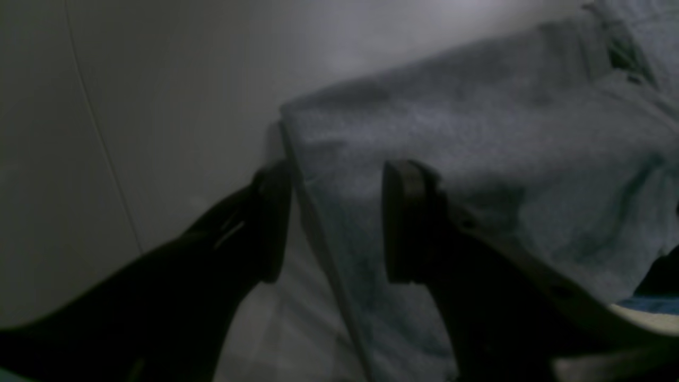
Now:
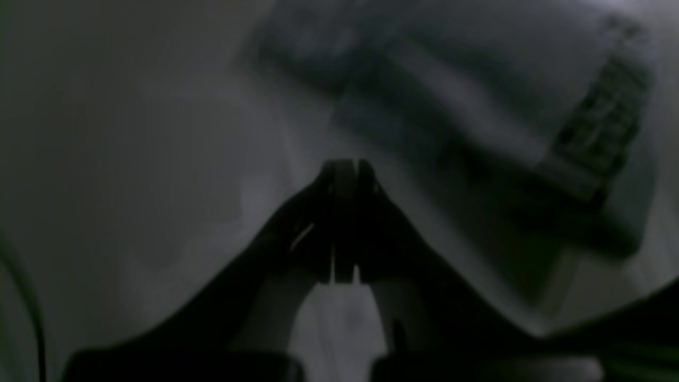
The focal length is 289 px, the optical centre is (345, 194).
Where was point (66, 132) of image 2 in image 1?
out of view
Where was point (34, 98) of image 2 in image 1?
out of view
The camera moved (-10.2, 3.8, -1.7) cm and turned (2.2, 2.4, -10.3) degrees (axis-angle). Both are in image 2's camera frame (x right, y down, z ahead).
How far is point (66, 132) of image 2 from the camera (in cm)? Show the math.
Match in image 1: out of view, so can't triangulate
Depth ≈ 18.0 cm
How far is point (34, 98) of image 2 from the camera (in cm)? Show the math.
Match in image 1: out of view, so can't triangulate
Depth ≈ 17.9 cm
